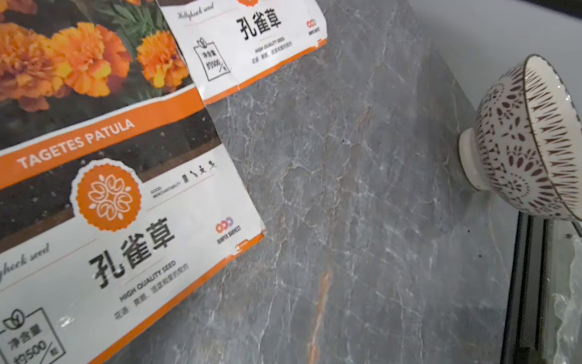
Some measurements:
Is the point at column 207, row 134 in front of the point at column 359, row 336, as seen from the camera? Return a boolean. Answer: true
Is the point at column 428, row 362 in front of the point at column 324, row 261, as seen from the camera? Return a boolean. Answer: false
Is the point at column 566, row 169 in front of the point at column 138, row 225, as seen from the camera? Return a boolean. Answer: false
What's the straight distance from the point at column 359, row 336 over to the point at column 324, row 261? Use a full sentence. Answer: The real-world distance between the point at column 359, row 336 and the point at column 324, row 261 is approximately 0.041 m.
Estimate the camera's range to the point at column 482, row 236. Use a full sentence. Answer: The estimated depth of the point at column 482, row 236 from the camera is 0.324 m.
